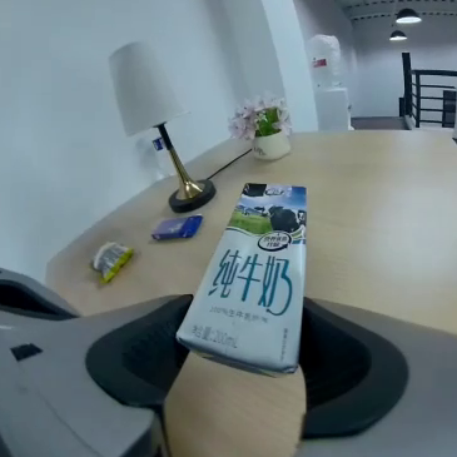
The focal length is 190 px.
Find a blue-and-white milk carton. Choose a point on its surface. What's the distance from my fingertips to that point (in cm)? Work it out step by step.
Where the fingertips would meet: at (236, 294), depth ≈ 10.7 cm
Blue-and-white milk carton: at (253, 271), depth ≈ 8.7 cm
Ahead = object depth - fingertip depth = 8.7 - 10.7 = -2.0 cm
Right of the fingertips ≈ 1.0 cm
Down from the fingertips ≈ -2.2 cm
Distance = √(ahead² + right² + down²) = √((-2.0)² + 1.0² + (-2.2)²) = 3.1 cm
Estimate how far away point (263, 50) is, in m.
0.879
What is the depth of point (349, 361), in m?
0.049
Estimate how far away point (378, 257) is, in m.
0.210
